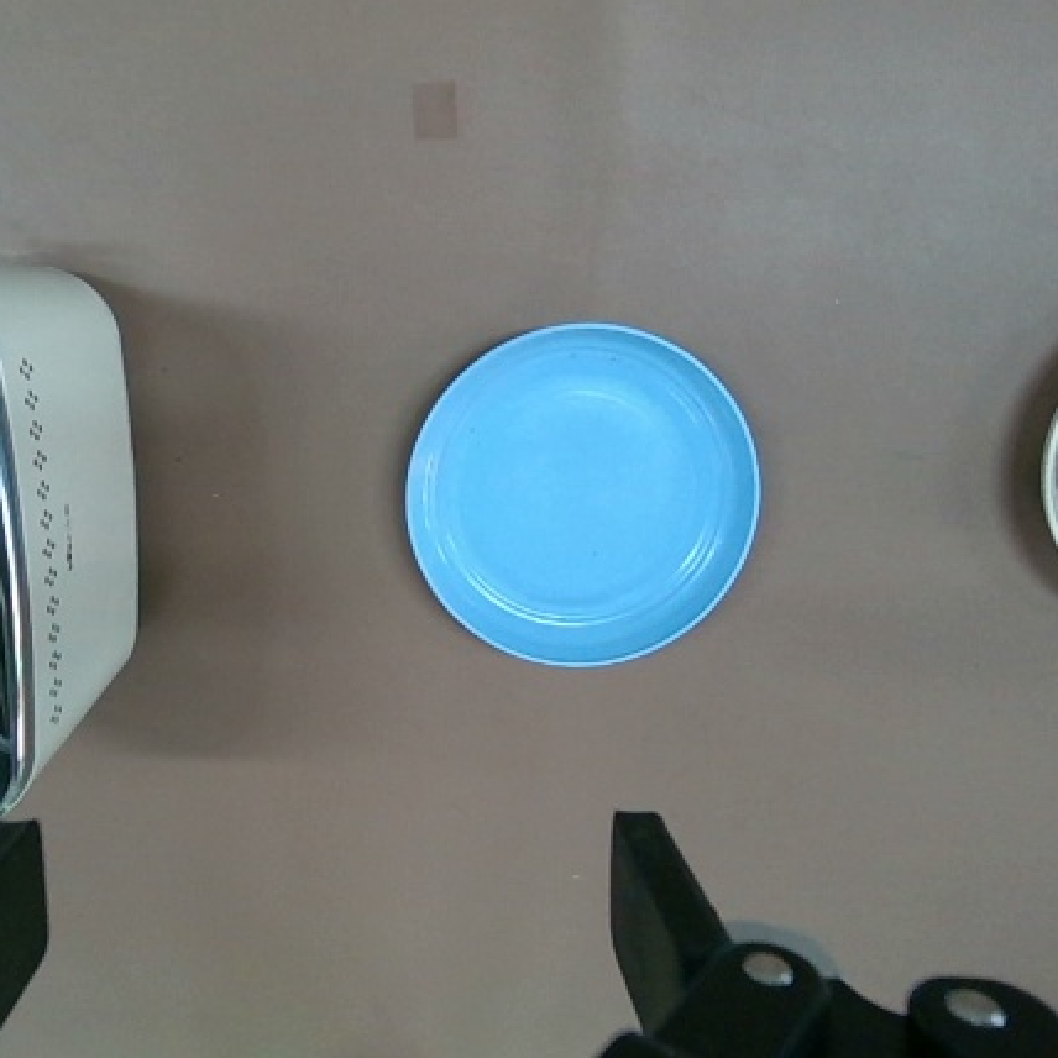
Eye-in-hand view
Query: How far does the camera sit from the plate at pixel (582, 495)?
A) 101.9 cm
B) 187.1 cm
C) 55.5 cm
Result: C
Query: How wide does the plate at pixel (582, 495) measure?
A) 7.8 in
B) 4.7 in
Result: A
